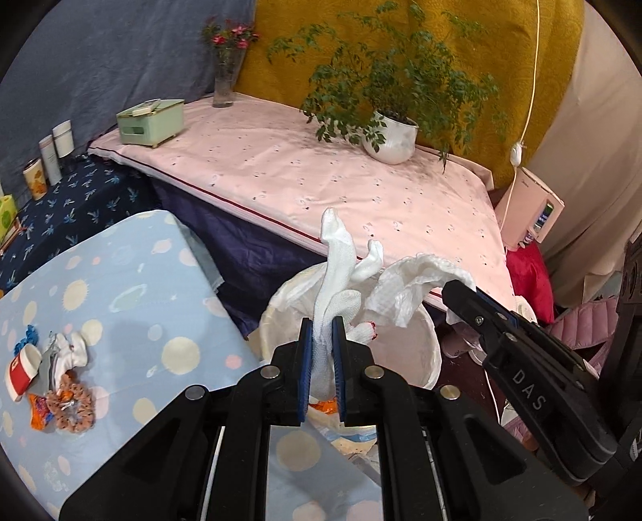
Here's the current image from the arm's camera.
Q: depth of the spot at (249, 385)
Report lengths in inches. Return JSON.
A: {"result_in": 2.7}
Q: From where this photo was taken, how far away is the spot at (299, 233) in inches? Return JSON.
A: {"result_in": 16.0}
Q: What is the distance between the spot at (249, 385) and the spot at (285, 232), measured point to point in inches? Return JSON.
A: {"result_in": 14.1}
Q: Tell me the distance between the camera and the spot at (399, 131). Report lengths in inches. Return JSON.
A: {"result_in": 22.7}
Q: Depth difference? the spot at (253, 254) vs. the spot at (312, 178). Report lengths in inches. Return JSON.
A: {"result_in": 9.5}
Q: Which would the camera see as farther away: the spot at (285, 232) or the spot at (330, 419)? Return JSON.
A: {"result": "spot at (285, 232)"}
Q: How far would I have to move to get from the spot at (312, 178) to the spot at (253, 254) in a straight line in inches? Return JSON.
A: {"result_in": 13.8}
